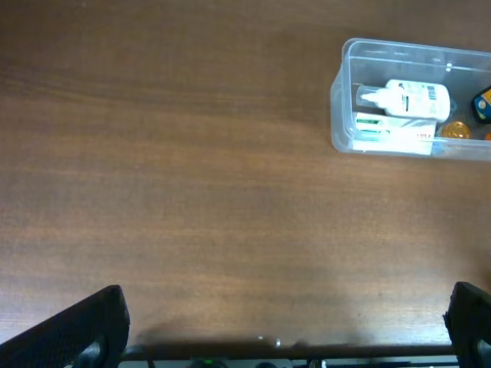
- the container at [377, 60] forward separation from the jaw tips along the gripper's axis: 42cm
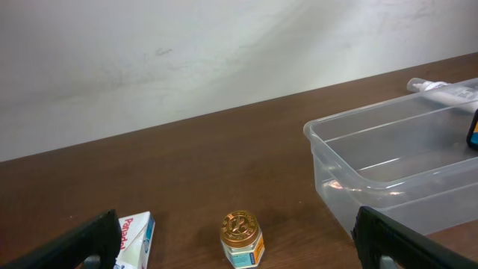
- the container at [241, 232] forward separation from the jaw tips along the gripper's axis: 10cm
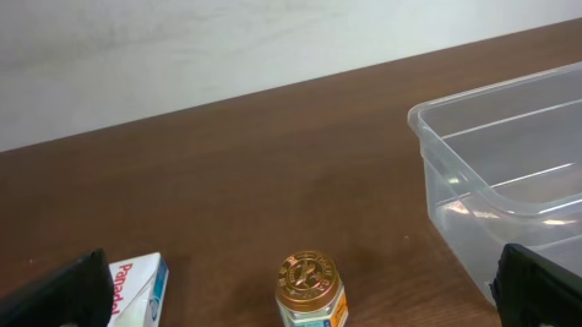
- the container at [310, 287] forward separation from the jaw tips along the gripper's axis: 10cm
